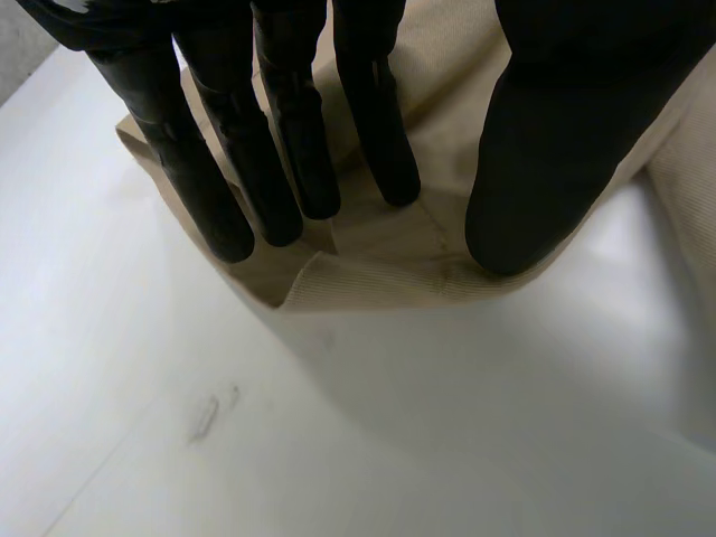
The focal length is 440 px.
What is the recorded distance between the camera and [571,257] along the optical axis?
12.2cm

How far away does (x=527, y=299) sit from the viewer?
120mm

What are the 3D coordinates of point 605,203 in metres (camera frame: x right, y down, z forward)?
(0.071, -0.020, 0.126)

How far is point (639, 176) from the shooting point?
12.7 centimetres

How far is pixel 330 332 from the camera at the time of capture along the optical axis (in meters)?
0.136

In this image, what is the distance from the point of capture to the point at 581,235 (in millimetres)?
123

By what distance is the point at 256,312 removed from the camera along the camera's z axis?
0.521 feet

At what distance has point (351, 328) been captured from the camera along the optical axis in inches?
5.26

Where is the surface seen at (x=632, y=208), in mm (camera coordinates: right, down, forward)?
(77, -18, 123)

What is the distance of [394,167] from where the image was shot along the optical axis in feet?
0.489

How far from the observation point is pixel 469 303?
125mm

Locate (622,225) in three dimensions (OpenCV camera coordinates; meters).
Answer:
(0.073, -0.013, 0.121)
